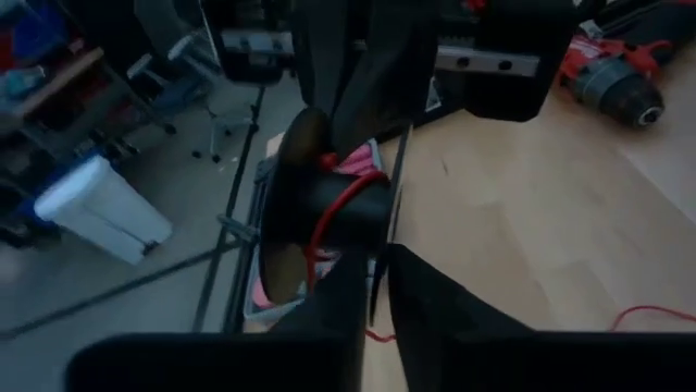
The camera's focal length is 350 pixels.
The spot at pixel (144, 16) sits 2.5 m from the camera.
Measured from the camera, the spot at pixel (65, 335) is 2.2 m away.
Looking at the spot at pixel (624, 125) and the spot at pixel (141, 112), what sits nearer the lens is the spot at pixel (624, 125).
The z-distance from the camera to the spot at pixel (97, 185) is 2.0 m.
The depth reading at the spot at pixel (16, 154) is 3.0 m.
